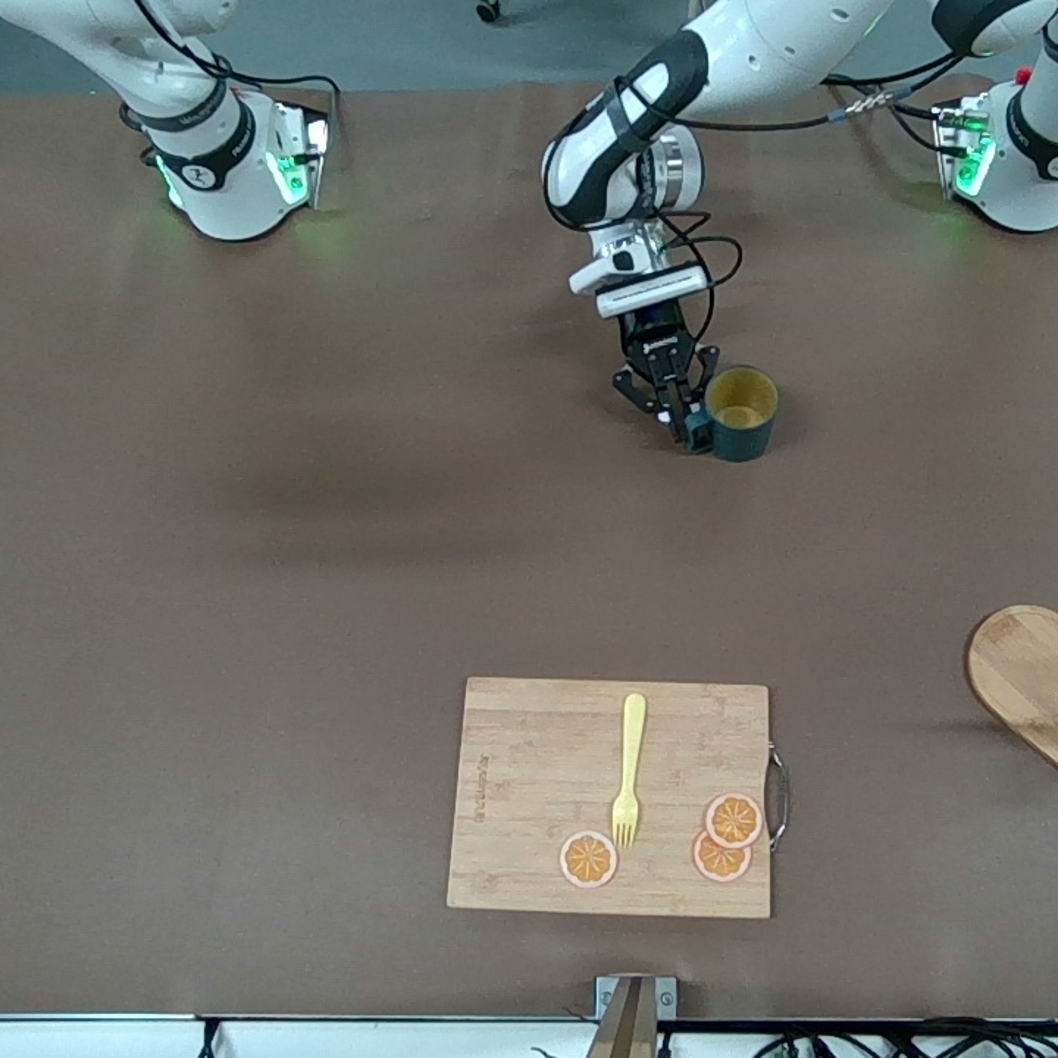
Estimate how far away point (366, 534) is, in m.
1.146
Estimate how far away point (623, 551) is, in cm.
113.1
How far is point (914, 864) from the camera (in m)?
1.003
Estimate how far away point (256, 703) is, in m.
1.076
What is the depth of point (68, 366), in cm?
122.8
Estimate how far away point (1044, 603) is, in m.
1.092
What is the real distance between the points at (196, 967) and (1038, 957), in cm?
84.8
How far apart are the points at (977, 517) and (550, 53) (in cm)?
188.2
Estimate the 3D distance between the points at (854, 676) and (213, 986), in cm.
73.8
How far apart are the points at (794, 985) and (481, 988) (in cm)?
31.3
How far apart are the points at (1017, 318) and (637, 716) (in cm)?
70.2
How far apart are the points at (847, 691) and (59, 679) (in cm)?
87.9
